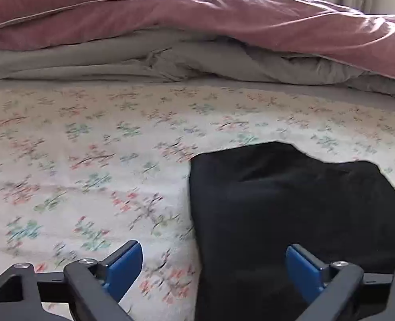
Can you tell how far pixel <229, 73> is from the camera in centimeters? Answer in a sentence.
Its depth is about 61.1 cm.
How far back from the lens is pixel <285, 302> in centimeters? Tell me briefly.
Maybe 21.0 cm.
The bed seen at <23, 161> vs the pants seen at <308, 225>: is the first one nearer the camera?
No.
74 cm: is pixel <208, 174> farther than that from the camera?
No.
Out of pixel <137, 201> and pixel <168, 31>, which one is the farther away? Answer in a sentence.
That's pixel <168, 31>.
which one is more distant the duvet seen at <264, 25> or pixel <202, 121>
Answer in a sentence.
The duvet seen at <264, 25> is further away.
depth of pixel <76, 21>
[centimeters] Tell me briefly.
About 60.1 cm.
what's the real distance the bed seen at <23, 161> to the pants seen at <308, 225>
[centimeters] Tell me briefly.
approx 35.9 cm
